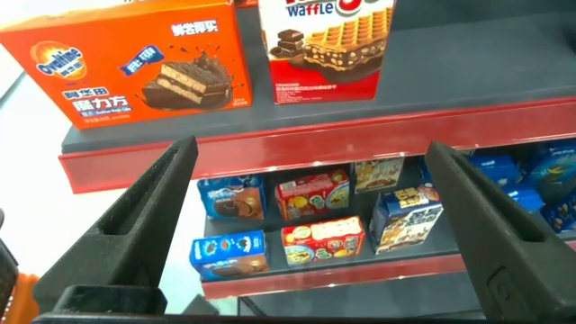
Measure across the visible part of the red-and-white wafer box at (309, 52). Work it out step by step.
Physical span ≈ 9.5 cm
Edges: (266, 52), (384, 52)
Apparent span = 384 − 266 = 118 px
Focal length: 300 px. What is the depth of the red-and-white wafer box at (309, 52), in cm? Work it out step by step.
Distance = focal length × physical span / apparent span = 300 × 9.5 / 118 = 24.2 cm
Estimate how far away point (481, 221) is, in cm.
9.0
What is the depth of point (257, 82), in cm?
30.1
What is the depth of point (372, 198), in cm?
63.7
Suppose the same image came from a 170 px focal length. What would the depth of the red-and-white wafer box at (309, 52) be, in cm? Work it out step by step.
Distance = focal length × physical span / apparent span = 170 × 9.5 / 118 = 13.7 cm
